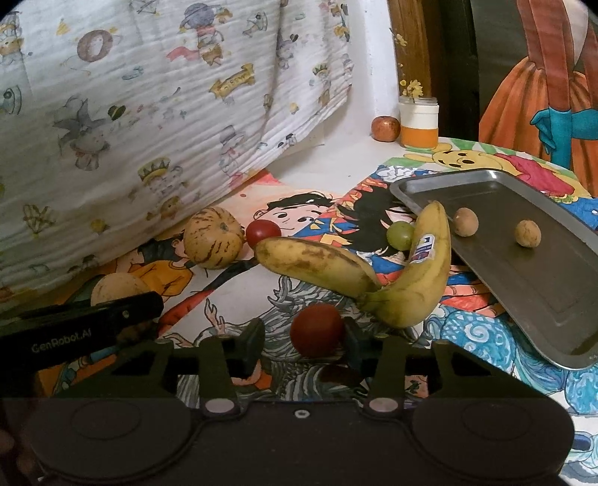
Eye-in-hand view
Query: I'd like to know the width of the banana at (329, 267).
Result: 1.2in
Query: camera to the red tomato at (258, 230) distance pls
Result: 9.6in
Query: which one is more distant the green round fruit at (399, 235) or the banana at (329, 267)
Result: the green round fruit
